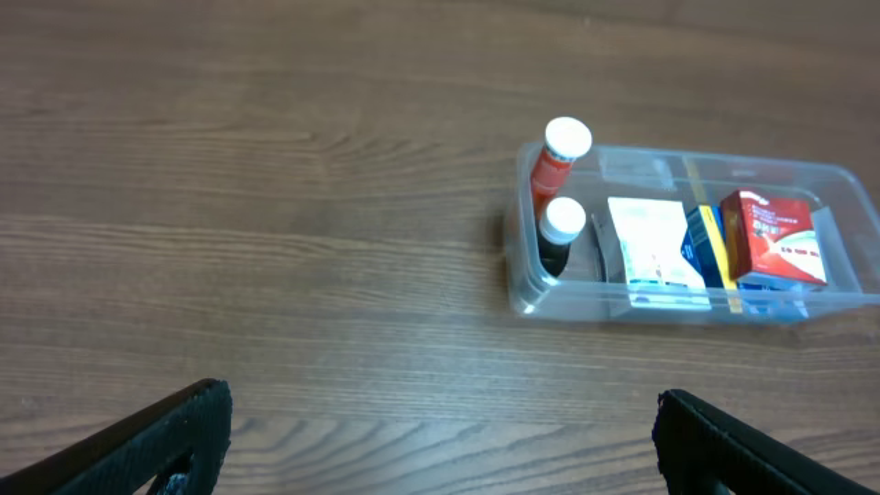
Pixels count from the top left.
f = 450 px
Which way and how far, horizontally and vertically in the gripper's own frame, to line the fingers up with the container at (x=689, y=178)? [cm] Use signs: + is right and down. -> 23.0, 5.1
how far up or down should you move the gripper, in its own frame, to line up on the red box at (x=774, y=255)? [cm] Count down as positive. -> 10.5
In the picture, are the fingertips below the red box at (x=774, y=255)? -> yes
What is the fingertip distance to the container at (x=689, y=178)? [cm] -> 40.5
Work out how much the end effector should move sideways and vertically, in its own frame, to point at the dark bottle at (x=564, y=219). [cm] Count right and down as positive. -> 8.8, 5.0
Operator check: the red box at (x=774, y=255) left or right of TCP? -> right
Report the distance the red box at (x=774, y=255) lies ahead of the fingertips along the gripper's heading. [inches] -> 10.9
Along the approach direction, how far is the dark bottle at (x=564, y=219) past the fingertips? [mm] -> 226
